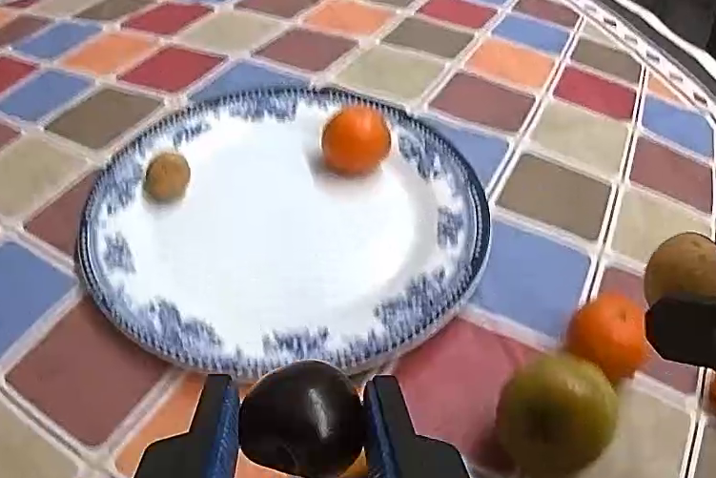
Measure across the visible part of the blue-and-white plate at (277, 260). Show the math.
Real span: about 21.8 cm
Opposite edges: (78, 246), (489, 218)
Span in pixels = sqrt((489 - 78)^2 + (246 - 218)^2) = 412 px
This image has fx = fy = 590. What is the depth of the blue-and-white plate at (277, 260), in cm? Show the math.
Depth = focal length * real span / span in pixels = 590 * 21.8 / 412 = 31.2 cm
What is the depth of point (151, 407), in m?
0.244
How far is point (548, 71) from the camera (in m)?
0.447
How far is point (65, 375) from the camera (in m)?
0.255
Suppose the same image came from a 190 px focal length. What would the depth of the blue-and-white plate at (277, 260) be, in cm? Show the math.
Depth = focal length * real span / span in pixels = 190 * 21.8 / 412 = 10.1 cm
